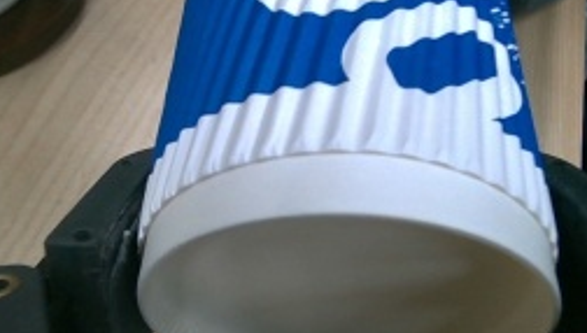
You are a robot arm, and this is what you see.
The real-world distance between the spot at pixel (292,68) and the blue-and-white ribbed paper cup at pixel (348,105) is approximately 9mm.
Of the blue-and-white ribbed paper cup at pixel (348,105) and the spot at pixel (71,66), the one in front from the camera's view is the blue-and-white ribbed paper cup at pixel (348,105).
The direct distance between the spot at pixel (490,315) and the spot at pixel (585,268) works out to 14mm.
